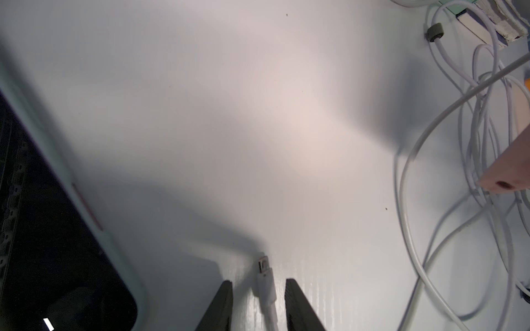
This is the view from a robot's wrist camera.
Lateral shift needed to align the end effector with the metal-tipped plug at pixel x=262, y=265? Tell me briefly.
Approximately 0.2 cm to the right.
By how much should the gripper move forward to bring its tips level with the metal-tipped plug at pixel x=262, y=265? Tell me briefly.
About 1.0 cm, forward only.
